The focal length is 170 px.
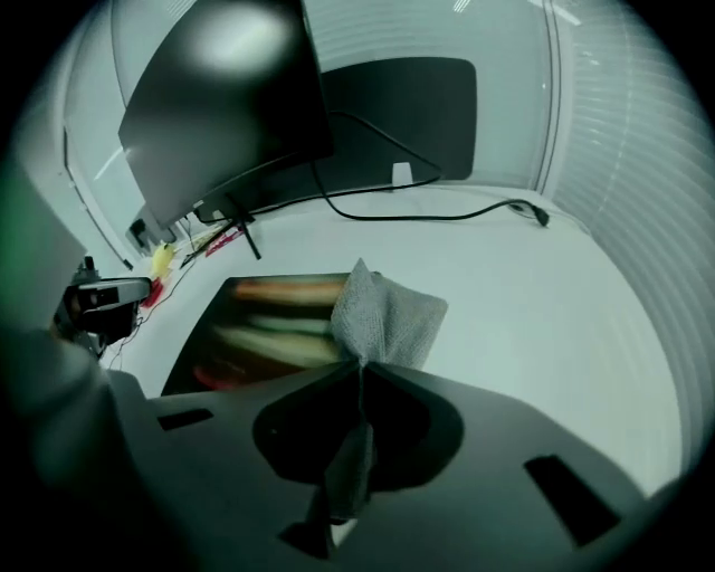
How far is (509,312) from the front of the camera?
0.115 m

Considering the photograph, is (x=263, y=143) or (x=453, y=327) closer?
(x=453, y=327)

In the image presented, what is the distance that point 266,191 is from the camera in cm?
37.6

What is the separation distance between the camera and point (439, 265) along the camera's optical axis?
16.5 cm

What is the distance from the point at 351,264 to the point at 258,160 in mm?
201

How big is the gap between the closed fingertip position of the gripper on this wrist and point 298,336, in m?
0.058

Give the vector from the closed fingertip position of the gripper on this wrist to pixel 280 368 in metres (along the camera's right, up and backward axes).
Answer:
(-0.059, -0.017, -0.016)

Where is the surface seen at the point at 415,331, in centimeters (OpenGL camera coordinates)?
(4.3, -3.9, -12.9)

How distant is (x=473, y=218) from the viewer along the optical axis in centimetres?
21.0

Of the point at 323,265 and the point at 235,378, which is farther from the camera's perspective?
the point at 323,265

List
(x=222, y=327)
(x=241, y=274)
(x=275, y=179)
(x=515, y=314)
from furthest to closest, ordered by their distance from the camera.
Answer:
1. (x=275, y=179)
2. (x=241, y=274)
3. (x=222, y=327)
4. (x=515, y=314)

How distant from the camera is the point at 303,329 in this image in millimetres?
144

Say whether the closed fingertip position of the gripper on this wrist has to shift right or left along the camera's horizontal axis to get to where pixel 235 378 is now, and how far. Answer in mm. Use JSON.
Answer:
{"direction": "left", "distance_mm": 107}

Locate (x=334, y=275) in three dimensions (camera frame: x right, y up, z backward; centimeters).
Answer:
(-2.9, 0.8, -18.3)

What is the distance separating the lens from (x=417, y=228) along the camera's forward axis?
215 mm

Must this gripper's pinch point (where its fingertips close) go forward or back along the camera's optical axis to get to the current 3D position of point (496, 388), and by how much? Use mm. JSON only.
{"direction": "back", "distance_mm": 22}

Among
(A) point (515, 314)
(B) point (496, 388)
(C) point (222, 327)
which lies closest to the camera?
(B) point (496, 388)

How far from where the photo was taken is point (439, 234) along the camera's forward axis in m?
0.198

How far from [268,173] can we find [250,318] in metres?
0.199

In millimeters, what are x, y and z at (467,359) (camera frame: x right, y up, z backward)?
(76, -54, -103)

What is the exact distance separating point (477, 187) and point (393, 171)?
6.97 inches

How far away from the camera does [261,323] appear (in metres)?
0.157

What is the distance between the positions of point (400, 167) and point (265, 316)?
349 millimetres

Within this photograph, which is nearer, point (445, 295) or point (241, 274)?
point (445, 295)

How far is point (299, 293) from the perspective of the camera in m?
0.175

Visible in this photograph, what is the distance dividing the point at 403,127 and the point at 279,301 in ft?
1.145

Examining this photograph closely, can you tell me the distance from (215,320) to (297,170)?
347mm
